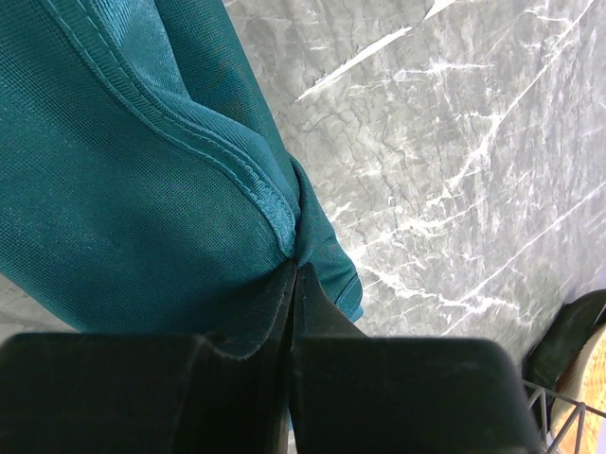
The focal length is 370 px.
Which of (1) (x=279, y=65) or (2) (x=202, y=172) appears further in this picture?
(1) (x=279, y=65)

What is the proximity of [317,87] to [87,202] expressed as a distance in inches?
3.39

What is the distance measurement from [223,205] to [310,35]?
6.8 cm

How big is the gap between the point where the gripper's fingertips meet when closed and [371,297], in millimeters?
68

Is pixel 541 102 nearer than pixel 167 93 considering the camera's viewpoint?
No

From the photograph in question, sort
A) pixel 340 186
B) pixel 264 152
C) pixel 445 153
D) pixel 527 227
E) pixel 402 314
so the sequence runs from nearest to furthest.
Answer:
pixel 264 152
pixel 340 186
pixel 445 153
pixel 402 314
pixel 527 227

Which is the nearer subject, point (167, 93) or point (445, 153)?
point (167, 93)

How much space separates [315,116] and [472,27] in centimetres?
10.1

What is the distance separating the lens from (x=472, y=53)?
0.185 metres

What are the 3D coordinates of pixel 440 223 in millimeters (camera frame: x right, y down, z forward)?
(77, -1, 219)

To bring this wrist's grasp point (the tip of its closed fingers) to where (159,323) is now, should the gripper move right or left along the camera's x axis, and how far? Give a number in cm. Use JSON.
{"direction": "left", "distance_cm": 3.9}

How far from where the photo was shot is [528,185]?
0.277m

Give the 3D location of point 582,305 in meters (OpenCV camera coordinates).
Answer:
(0.324, 0.095, 0.438)

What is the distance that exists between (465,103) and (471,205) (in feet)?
0.221

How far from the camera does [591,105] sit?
11.76 inches

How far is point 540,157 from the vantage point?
0.272 metres

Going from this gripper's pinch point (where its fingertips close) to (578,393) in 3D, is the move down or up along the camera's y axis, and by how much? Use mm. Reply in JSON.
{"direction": "down", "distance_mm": 152}

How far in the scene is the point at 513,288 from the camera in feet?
1.077

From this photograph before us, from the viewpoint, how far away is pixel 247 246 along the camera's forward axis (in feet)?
0.379

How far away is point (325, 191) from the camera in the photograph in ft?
0.511

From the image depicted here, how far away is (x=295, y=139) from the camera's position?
138 mm

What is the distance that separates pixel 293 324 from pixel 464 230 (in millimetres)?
184

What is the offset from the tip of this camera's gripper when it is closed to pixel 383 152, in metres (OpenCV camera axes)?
(0.039, -0.051, 0.020)

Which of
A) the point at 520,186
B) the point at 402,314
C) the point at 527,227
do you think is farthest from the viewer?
the point at 527,227

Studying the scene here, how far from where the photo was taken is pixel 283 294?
0.105 meters

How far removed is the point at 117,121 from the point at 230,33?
0.039 m

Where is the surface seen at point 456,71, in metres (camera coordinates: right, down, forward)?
(0.072, -0.076, 0.182)
